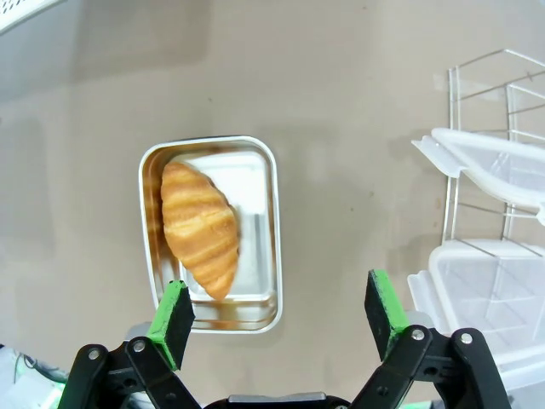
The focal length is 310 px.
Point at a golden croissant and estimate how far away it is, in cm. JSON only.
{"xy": [201, 230], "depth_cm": 27.7}
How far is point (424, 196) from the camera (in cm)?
30.6
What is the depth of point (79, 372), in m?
0.073
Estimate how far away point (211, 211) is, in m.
0.285
